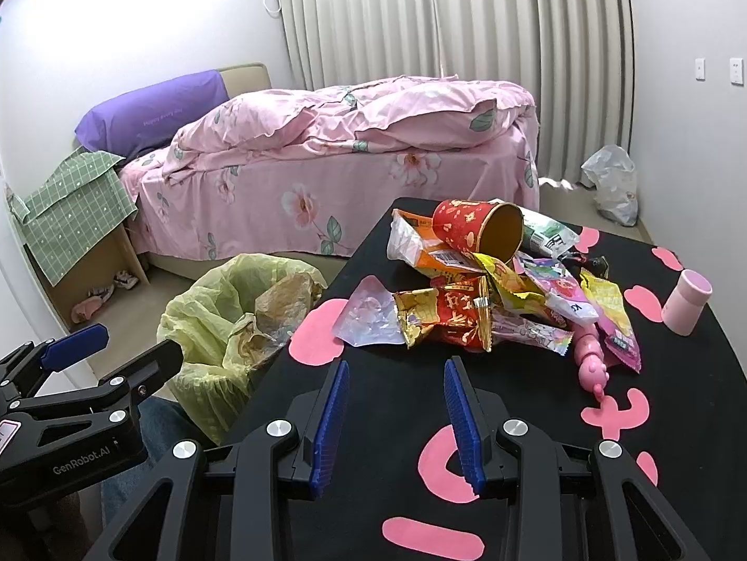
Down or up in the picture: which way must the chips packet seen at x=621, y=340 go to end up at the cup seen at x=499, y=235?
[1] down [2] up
2

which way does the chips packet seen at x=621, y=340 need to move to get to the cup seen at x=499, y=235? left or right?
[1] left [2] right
1

